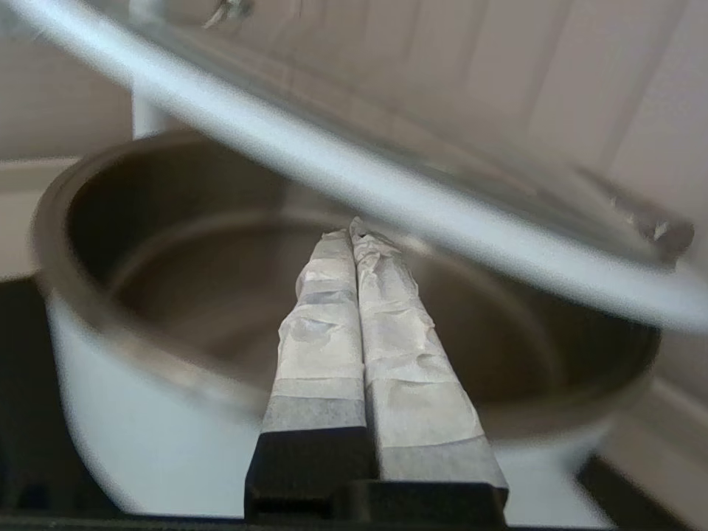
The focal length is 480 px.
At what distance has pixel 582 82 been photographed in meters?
0.386

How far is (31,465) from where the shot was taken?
0.725 ft

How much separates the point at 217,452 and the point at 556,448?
112mm

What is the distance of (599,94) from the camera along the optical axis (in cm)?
37.8

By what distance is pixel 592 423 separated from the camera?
170mm

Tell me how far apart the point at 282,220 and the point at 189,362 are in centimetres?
28.4

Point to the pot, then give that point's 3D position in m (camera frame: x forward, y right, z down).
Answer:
[136, 383], at (0.154, -0.073, 0.040)

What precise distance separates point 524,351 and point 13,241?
412 millimetres

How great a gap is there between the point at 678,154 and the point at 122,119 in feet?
1.779

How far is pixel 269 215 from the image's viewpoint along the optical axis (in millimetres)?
417

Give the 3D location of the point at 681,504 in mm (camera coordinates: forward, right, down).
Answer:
(292, 190, 140)

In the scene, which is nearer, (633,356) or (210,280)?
(633,356)

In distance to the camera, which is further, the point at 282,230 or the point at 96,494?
the point at 282,230

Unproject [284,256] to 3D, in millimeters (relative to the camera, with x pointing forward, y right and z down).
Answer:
(407, -61, -8)

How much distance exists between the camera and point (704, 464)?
32.7 centimetres

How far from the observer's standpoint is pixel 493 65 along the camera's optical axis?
1.450 feet

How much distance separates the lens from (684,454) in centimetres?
33.3

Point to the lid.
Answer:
(357, 181)

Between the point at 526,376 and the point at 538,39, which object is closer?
the point at 526,376
